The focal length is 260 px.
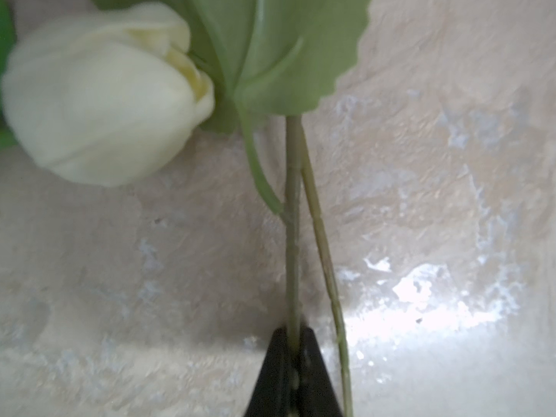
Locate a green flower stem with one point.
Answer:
[293,252]

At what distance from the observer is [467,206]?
84 mm

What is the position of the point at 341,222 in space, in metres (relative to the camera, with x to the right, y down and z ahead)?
(0.022, 0.004, 0.088)

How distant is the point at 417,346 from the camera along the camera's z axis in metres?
0.097

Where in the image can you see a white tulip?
(105, 96)

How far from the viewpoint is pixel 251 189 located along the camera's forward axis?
0.087m

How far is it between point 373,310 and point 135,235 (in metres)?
0.088

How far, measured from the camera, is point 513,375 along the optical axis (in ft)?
0.322

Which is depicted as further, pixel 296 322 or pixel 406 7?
pixel 296 322

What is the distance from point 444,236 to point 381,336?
0.136 ft

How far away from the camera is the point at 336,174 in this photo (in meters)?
0.084

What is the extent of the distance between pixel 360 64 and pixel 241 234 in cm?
6.4

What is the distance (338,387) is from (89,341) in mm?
96

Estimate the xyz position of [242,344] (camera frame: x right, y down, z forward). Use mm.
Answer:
(-13, 47, 100)

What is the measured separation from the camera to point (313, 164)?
83mm

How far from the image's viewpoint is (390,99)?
0.256ft

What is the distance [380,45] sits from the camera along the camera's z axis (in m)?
0.075

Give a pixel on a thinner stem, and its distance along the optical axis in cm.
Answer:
(321, 244), 8.9 cm

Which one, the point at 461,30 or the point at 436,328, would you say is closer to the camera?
the point at 461,30
